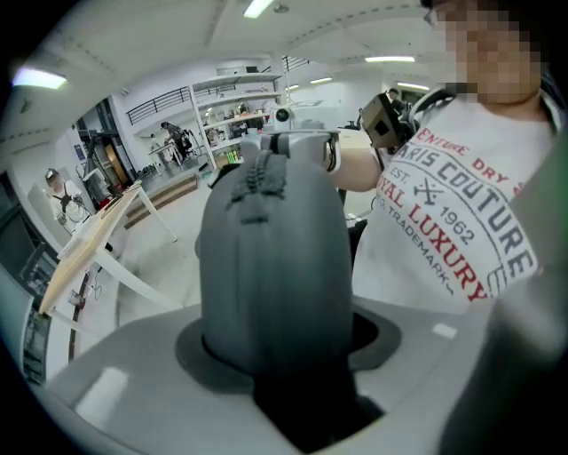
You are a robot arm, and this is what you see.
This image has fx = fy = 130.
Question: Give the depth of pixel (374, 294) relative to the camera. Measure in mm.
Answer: About 225 mm.

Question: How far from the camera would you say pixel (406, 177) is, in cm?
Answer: About 15.5 cm.

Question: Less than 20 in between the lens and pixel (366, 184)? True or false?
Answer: True.

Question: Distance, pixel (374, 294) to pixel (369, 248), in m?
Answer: About 0.098 m.

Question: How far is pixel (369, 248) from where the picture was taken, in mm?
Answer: About 264 mm.

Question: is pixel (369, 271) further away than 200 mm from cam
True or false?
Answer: True.

